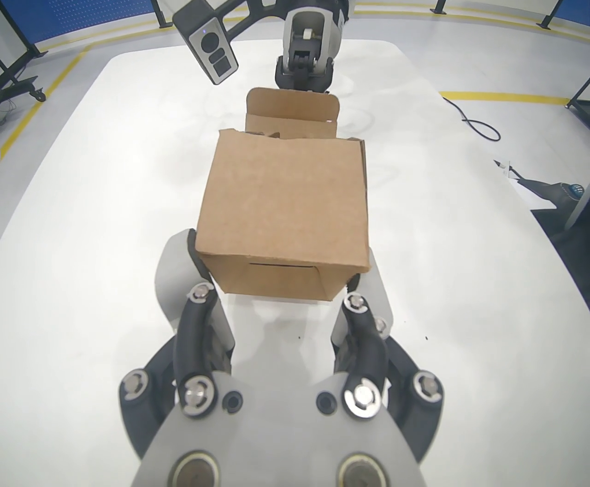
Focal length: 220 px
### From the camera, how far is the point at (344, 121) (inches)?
Roughly 11.8 inches.

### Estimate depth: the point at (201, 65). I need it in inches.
Close to 8.0 inches.

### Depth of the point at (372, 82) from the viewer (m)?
0.354 metres.

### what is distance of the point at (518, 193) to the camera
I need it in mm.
Somewhere near 241 millimetres.

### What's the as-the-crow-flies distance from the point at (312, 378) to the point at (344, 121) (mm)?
Best guess: 311 millimetres.

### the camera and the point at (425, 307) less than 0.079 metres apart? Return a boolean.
false

